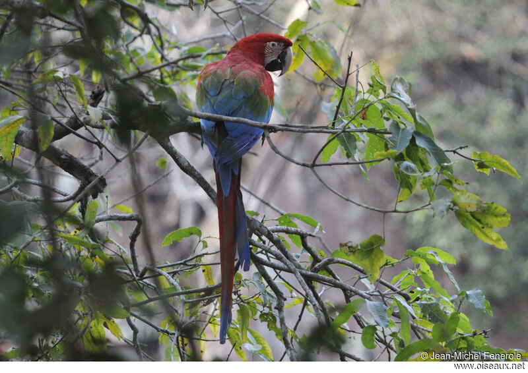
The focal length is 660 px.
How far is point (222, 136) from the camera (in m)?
1.92
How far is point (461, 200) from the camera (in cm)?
135.8
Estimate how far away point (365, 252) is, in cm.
144.1
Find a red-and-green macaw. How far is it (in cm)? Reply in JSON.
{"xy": [235, 139], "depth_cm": 189.5}
